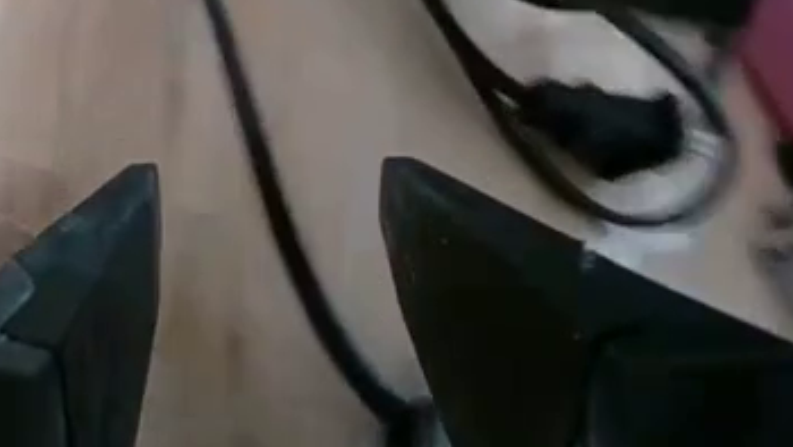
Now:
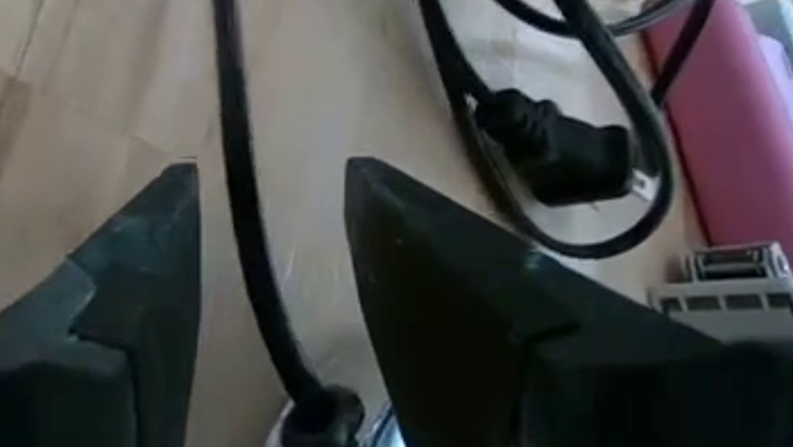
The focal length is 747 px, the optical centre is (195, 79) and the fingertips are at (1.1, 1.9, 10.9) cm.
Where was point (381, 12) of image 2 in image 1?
[399, 34]
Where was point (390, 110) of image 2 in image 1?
[422, 124]
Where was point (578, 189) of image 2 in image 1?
[634, 163]
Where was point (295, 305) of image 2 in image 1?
[356, 319]
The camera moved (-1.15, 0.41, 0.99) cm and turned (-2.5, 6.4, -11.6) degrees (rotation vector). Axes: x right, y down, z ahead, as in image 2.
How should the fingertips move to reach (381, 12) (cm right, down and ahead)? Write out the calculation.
Same point in image 1: (399, 34)
Lens distortion: small
Without the rotation = (399, 34) rotated by (2.5, -6.4, 11.6) degrees = (321, 36)
Disparity in x = 321 − 381 = -60 px
Pixels from centre = 321 − 195 = 126 px
Depth = (focal length × move right − pixels from centre × move ahead) ÷ disparity = (747 × (-1.15) − 126 × 0.99) ÷ (-60) = (-859.05 − 124.74) ÷ (-60) = -983.79 ÷ (-60) = 16.4 cm
Right of the camera = (x − centre x) × depth ÷ focal length = (381 − 195) × 16.4 ÷ 747 = 4.1 cm
Down from the camera = (y − centre y) × depth ÷ focal length = (12 − 79) × 16.4 ÷ 747 = -1.5 cm
Offset = (right, down, depth) − fingertips = (4.1, -1.5, 16.4) − (1.1, 1.9, 10.9) = (3.0, -3.4, 5.5) cm
Between the fingers? no
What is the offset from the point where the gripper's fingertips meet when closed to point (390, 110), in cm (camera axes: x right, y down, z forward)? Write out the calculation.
Same point in image 1: (422, 124)
Lens distortion: small
Without the rotation = (422, 124) rotated by (2.5, -6.4, 11.6) degrees = (324, 126)
Disparity in x = 324 − 390 = -66 px
Pixels from centre = 324 − 195 = 129 px
Depth = (focal length × move right − pixels from centre × move ahead) ÷ disparity = (747 × (-1.15) − 129 × 0.99) ÷ (-66) = (-859.05 − 127.71) ÷ (-66) = -986.76 ÷ (-66) = 15.0 cm
Right of the camera = (x − centre x) × depth ÷ focal length = (390 − 195) × 15.0 ÷ 747 = 3.9 cm
Down from the camera = (y − centre y) × depth ÷ focal length = (110 − 79) × 15.0 ÷ 747 = 0.6 cm
Offset = (right, down, depth) − fingertips = (3.9, 0.6, 15.0) − (1.1, 1.9, 10.9) = (2.8, -1.3, 4.1) cm
Between the fingers? no
